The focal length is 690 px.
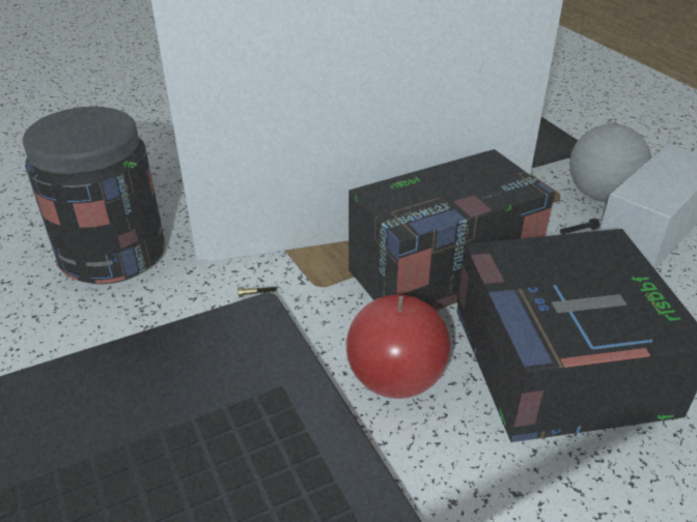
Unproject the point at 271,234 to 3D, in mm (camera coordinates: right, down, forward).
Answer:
(-59, -20, 535)

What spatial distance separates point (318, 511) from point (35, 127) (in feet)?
1.048

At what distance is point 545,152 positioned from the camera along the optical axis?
656 millimetres

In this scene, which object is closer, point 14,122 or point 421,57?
point 421,57

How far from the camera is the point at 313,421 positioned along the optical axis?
402mm

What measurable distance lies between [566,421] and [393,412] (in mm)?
102

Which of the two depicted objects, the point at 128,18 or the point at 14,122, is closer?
the point at 14,122

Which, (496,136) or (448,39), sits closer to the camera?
(448,39)

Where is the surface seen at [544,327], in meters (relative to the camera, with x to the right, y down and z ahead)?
(0.111, 0.038, 0.391)

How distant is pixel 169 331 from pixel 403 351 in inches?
6.47

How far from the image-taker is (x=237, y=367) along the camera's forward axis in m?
0.436

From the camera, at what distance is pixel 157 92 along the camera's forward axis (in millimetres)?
777

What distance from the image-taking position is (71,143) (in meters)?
0.460

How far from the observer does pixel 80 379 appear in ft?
1.405

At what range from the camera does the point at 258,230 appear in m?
0.530

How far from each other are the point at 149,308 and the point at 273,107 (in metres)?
0.167

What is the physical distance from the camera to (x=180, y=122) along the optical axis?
0.465 m
